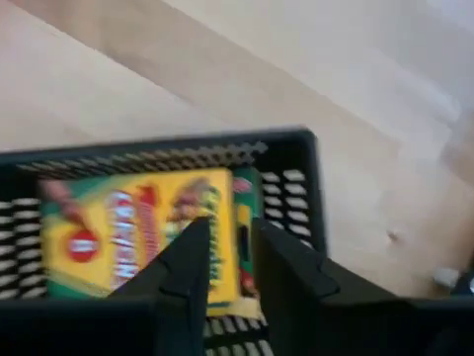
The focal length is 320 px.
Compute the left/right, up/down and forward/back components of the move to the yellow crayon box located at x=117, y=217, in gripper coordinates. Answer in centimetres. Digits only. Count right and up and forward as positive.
(-5.6, -2.2, 5.2)

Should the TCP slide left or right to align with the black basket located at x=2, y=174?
left

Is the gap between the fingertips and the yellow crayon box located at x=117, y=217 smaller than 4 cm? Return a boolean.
False

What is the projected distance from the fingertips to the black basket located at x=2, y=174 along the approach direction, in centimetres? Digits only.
3.6

